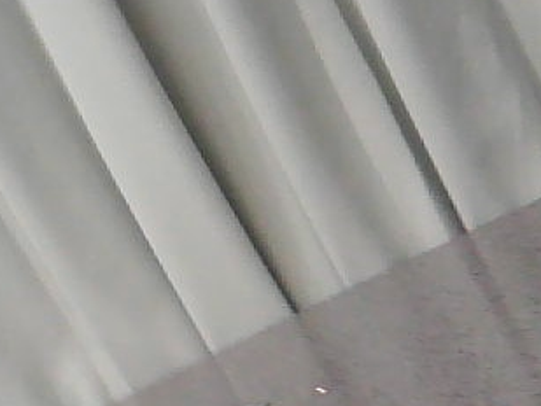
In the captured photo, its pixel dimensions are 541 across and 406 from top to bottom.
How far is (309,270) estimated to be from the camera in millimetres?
803

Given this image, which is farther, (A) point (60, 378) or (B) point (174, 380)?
(A) point (60, 378)

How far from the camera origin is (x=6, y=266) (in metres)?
0.83

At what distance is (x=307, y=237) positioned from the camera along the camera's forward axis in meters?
0.80

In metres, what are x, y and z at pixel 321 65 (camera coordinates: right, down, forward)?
(0.045, -0.122, 0.782)

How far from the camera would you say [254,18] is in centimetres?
76.4

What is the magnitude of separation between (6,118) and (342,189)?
0.31 metres

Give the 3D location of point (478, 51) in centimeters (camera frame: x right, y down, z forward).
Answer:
(18.0, -13.1, 76.9)

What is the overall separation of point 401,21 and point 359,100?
76 mm

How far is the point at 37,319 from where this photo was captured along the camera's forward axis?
0.84 meters

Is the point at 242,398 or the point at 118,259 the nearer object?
the point at 242,398

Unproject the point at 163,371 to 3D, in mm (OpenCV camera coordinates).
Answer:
(-98, 155, 783)

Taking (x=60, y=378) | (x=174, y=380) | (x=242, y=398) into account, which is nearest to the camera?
(x=242, y=398)

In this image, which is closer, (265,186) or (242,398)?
(242,398)

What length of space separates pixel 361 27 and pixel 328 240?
193mm

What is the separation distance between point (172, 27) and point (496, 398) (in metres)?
0.48

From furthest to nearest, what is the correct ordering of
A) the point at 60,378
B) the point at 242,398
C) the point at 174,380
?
1. the point at 60,378
2. the point at 174,380
3. the point at 242,398

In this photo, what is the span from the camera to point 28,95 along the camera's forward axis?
0.79 metres

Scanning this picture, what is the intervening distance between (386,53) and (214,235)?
8.81 inches

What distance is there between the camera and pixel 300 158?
0.79 metres

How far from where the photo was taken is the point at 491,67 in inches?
30.31

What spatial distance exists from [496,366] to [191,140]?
39.4cm

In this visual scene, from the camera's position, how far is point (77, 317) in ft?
2.73
